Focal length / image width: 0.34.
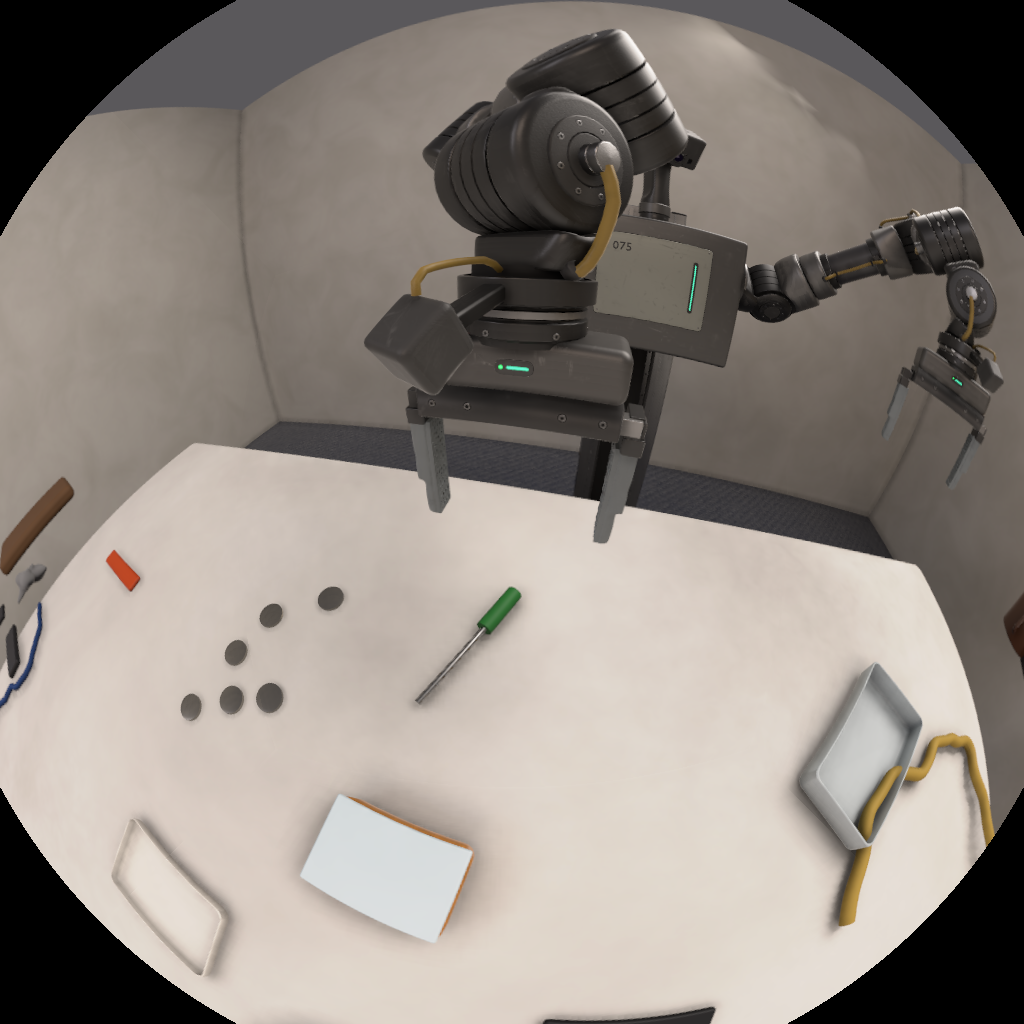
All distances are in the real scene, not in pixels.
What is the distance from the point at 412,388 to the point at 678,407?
6.109ft

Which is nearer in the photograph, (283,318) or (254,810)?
(254,810)

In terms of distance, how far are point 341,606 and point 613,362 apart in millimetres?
327

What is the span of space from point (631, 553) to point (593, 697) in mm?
180

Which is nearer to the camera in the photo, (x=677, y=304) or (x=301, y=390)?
(x=677, y=304)

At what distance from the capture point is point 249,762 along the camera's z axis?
18.3 cm

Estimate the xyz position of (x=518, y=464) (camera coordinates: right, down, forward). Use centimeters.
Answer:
(3.6, -26.4, 193.4)

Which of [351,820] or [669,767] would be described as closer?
[351,820]

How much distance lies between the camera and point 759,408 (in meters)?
1.549

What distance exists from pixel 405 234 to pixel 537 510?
1.883 meters

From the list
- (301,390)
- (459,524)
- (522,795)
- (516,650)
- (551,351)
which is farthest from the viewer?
(301,390)

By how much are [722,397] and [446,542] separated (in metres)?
1.823

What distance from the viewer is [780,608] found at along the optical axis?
12.38 inches

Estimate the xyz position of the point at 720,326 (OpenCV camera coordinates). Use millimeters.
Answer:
(400, -356, 524)

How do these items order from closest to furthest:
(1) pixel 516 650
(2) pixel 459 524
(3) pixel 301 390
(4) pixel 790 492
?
(1) pixel 516 650 < (2) pixel 459 524 < (4) pixel 790 492 < (3) pixel 301 390

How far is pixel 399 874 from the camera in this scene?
124 mm

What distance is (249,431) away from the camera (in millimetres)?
2184

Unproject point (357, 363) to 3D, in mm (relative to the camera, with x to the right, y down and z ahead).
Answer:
(-1012, -973, 2002)

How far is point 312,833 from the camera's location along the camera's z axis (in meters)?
0.152

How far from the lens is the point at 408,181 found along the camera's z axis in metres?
1.199

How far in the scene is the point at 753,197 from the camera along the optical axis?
871 mm

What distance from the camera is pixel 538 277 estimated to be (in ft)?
0.412

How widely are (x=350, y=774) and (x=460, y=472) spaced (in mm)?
1728
